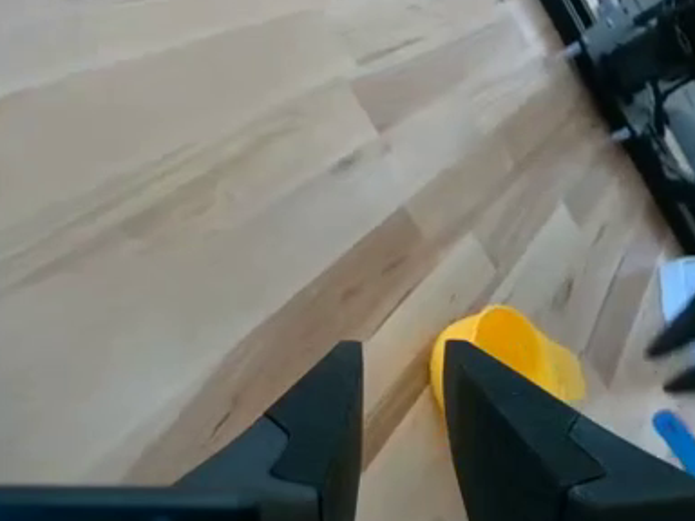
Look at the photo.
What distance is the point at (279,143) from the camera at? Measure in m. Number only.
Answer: 0.318
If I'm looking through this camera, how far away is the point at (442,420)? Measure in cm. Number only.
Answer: 32.9
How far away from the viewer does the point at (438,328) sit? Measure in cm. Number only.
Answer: 35.3
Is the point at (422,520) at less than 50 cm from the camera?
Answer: Yep
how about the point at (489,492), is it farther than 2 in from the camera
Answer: Yep
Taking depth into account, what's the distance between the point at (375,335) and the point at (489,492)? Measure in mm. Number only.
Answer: 237
